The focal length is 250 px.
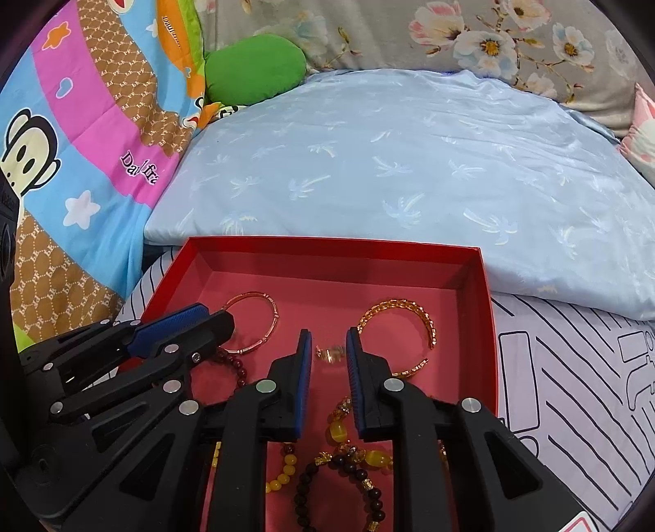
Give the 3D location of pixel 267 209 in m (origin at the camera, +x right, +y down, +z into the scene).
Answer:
(-0.058, -0.063, 0.232)

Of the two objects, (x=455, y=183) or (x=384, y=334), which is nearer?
(x=384, y=334)

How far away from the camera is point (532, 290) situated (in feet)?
0.486

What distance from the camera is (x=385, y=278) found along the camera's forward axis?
188mm

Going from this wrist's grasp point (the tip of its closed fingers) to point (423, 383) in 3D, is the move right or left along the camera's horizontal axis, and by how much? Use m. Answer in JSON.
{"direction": "right", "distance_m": 0.060}

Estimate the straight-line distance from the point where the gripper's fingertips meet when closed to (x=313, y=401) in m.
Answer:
0.053

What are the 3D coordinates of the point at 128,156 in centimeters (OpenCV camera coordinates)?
(-35.4, -21.1, 30.7)

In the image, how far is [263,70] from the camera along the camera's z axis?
0.565 meters

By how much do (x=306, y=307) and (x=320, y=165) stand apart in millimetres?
166

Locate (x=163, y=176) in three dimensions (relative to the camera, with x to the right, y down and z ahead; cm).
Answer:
(-26.7, -16.1, 32.5)

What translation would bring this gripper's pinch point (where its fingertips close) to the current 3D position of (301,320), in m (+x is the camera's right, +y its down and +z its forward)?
(-0.022, -0.002, 0.063)

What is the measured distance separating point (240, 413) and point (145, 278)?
11.26 inches

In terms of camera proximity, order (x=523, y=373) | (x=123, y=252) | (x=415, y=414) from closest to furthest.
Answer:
(x=415, y=414) < (x=523, y=373) < (x=123, y=252)

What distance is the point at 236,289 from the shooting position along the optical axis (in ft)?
0.724

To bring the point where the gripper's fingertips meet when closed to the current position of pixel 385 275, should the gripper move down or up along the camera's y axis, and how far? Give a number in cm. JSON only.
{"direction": "up", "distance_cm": 3.6}

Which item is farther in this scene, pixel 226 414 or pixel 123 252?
pixel 123 252

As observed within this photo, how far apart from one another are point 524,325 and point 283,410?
18.2 cm

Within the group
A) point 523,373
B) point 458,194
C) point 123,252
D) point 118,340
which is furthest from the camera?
point 123,252

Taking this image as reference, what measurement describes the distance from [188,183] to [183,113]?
0.287 metres

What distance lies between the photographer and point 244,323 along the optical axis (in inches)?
7.80

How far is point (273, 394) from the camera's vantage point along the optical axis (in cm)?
7.4

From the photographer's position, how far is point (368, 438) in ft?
0.215

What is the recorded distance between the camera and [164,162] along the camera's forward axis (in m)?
0.356

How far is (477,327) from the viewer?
0.433ft

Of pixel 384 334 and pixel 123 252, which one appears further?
pixel 123 252

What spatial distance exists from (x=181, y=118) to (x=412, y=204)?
0.522 m

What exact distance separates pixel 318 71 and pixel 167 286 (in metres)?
0.892
